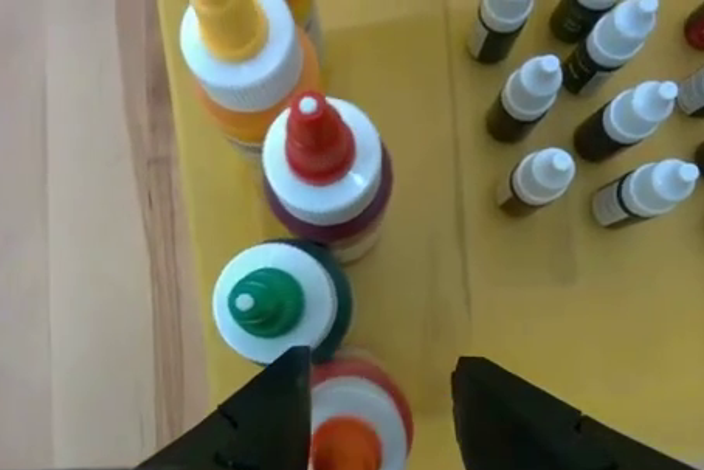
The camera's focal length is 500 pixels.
Give the lateral move that would center the gripper on the orange-tipped bottle seen at x=349, y=442. Report lengths in m. Use signs: + is right.
-0.009

What's the distance to the orange-tipped bottle seen at x=349, y=442 from the camera position? Report lengths in m.
0.107

Does the robot need to move its hand up or down, as its camera sees things, to point at the orange-tipped bottle seen at x=349, y=442?
down

